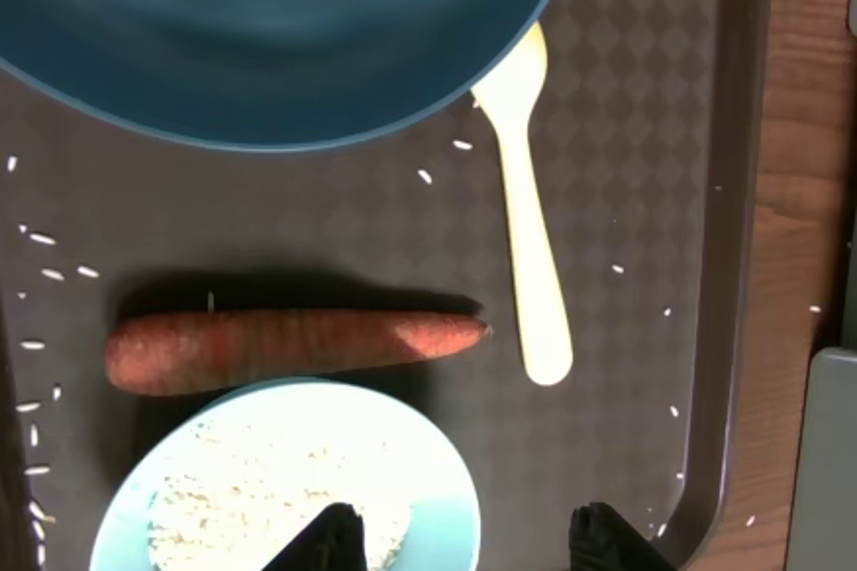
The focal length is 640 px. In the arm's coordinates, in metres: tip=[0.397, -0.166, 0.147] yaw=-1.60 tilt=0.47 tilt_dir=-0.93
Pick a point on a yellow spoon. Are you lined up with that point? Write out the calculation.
Yellow spoon: at (506, 91)
Going straight down, the gripper lands at: (313, 349)
Error right in the image ≈ 0.074 m
Error up in the image ≈ 0.090 m
Image right, in the arm's axes = (cos(yaw), sin(yaw)) = (cos(-1.60), sin(-1.60)) = (-0.029, -1.000)
Image up, in the arm's axes = (-sin(yaw), cos(yaw)) = (1.000, -0.029)
Move = error right · image right + error up · image up = 0.074 · (-0.029, -1.000) + 0.090 · (1.000, -0.029) = (0.088, -0.077) m
Target = tip + move = (0.397, -0.166) + (0.088, -0.077) = (0.485, -0.243) m
Length of the move = √(0.088² + (-0.077)²) = 0.117 m
Lined up (within 0.02 m)? 0.117 ≥ 0.02, so no
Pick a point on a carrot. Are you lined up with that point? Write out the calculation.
Carrot: at (185, 352)
Going straight down, the gripper lands at: (313, 349)
Error right in the image ≈ -0.040 m
Error up in the image ≈ 0.003 m
Image right, in the arm's axes = (cos(yaw), sin(yaw)) = (cos(-1.60), sin(-1.60)) = (-0.029, -1.000)
Image up, in the arm's axes = (-sin(yaw), cos(yaw)) = (1.000, -0.029)
Move = error right · image right + error up · image up = -0.040 · (-0.029, -1.000) + 0.003 · (1.000, -0.029) = (0.004, 0.040) m
Target = tip + move = (0.397, -0.166) + (0.004, 0.040) = (0.401, -0.126) m
Length of the move = √(0.004² + 0.040²) = 0.040 m
Lined up (within 0.02 m)? 0.040 ≥ 0.02, so no
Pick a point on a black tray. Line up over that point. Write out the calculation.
Black tray: at (310, 228)
Going straight down, the gripper lands at: (313, 349)
Error right in the image ≈ 0.003 m
Error up in the image ≈ 0.039 m
Image right, in the arm's axes = (cos(yaw), sin(yaw)) = (cos(-1.60), sin(-1.60)) = (-0.029, -1.000)
Image up, in the arm's axes = (-sin(yaw), cos(yaw)) = (1.000, -0.029)
Move = error right · image right + error up · image up = 0.003 · (-0.029, -1.000) + 0.039 · (1.000, -0.029) = (0.039, -0.004) m
Target = tip + move = (0.397, -0.166) + (0.039, -0.004) = (0.436, -0.170) m
Length of the move = √(0.039² + (-0.004)²) = 0.039 m
Lined up before moving (within 0.02 m)? 0.039 ≥ 0.02, so no
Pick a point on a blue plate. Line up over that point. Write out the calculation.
Blue plate: at (257, 53)
Going straight down, the gripper lands at: (313, 349)
Error right in the image ≈ -0.014 m
Error up in the image ≈ 0.095 m
Image right, in the arm's axes = (cos(yaw), sin(yaw)) = (cos(-1.60), sin(-1.60)) = (-0.029, -1.000)
Image up, in the arm's axes = (-sin(yaw), cos(yaw)) = (1.000, -0.029)
Move = error right · image right + error up · image up = -0.014 · (-0.029, -1.000) + 0.095 · (1.000, -0.029) = (0.095, 0.011) m
Target = tip + move = (0.397, -0.166) + (0.095, 0.011) = (0.492, -0.155) m
Length of the move = √(0.095² + 0.011²) = 0.096 m
Lined up before moving (within 0.02 m)? 0.096 ≥ 0.02, so no
